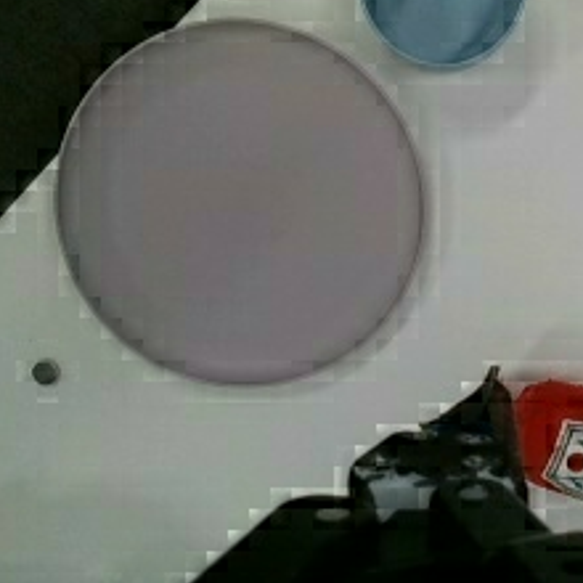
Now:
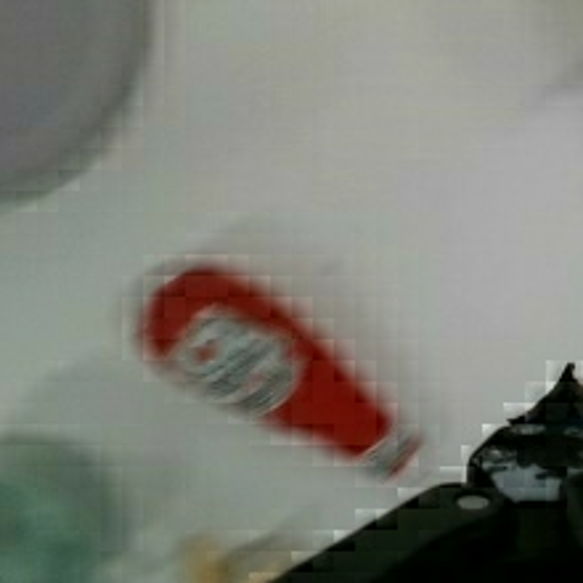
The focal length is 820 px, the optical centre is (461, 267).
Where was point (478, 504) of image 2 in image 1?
on the gripper
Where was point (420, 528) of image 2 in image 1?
on the gripper
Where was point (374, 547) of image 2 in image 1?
on the gripper
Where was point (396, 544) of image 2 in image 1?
on the gripper
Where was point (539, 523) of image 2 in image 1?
on the gripper
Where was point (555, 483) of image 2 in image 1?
on the gripper
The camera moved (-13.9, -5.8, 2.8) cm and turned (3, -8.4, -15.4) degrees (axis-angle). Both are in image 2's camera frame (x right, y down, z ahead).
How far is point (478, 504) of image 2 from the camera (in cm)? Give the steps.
Same point in image 1: it moves with the camera, so can't triangulate
Depth by eye ~ 10.6 cm
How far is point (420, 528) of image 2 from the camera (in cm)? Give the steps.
Same point in image 1: it moves with the camera, so can't triangulate
Depth by eye ~ 9.9 cm
